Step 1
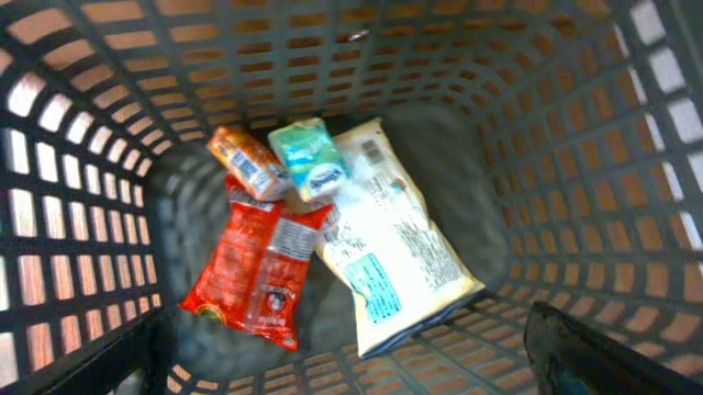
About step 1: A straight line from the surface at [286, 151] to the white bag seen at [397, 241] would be 133 millimeters long.
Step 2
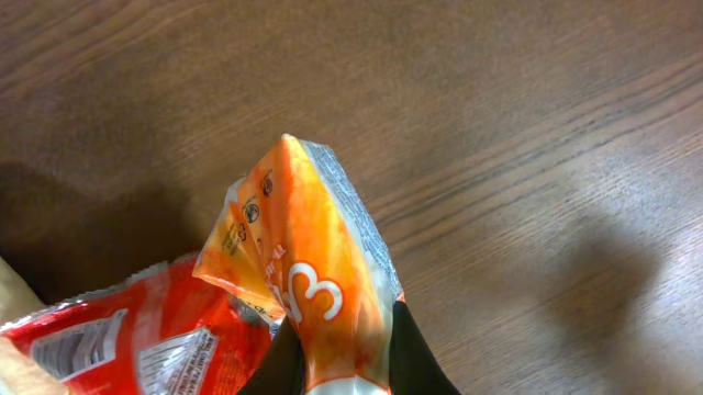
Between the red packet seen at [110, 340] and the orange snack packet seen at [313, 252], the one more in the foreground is the orange snack packet.
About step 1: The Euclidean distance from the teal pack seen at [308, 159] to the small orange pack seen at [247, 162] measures 53 millimeters.
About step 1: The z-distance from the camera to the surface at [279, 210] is 319 millimeters.
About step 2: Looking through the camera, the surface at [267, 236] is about 89 millimeters away.
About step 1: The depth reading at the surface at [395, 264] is 327 millimeters.
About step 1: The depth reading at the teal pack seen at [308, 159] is 324 millimeters.
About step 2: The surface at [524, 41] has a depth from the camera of 194 millimeters.
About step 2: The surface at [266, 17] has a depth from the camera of 181 millimeters.
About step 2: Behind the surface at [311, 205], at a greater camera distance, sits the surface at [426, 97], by 109 millimeters.
